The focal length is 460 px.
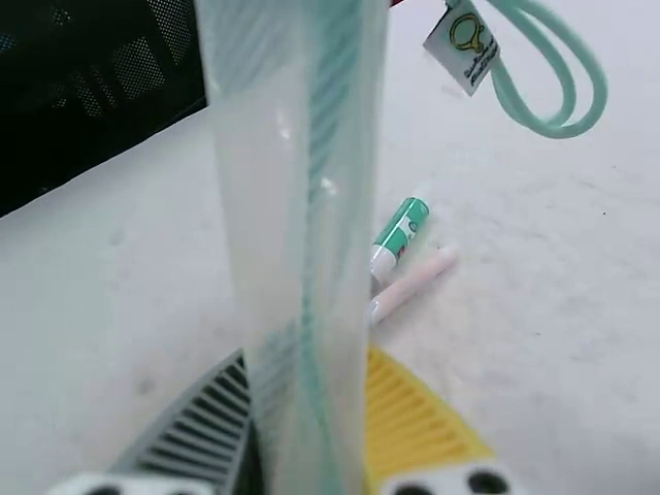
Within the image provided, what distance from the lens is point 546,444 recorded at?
21.3 centimetres

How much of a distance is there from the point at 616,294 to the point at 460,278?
0.271 feet

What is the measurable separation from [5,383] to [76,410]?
0.064 m

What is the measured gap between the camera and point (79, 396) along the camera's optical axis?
10.98 inches

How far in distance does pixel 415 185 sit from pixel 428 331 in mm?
128

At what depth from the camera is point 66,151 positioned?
0.578 m

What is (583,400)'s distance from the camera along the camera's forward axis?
0.732ft

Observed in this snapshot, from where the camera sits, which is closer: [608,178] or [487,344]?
[487,344]

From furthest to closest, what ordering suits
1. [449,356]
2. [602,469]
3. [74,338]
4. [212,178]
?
[212,178]
[74,338]
[449,356]
[602,469]

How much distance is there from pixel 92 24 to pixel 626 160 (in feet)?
1.734

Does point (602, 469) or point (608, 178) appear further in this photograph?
point (608, 178)

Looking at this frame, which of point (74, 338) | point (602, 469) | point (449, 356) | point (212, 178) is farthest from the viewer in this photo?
point (212, 178)

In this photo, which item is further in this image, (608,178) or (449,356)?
(608,178)

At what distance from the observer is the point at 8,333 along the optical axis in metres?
0.324

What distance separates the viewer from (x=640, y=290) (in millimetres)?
257

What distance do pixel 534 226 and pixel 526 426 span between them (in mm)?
133

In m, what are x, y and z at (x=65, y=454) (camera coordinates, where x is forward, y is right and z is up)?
(0.255, -0.145, -0.113)

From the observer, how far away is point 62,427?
267mm

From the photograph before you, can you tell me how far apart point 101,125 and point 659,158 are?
0.588 m

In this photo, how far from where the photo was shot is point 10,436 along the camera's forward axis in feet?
0.881

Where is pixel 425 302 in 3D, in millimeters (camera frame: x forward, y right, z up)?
(277, 57, -32)

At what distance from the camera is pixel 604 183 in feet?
1.035

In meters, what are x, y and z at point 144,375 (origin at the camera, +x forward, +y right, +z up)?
(0.280, -0.111, -0.076)
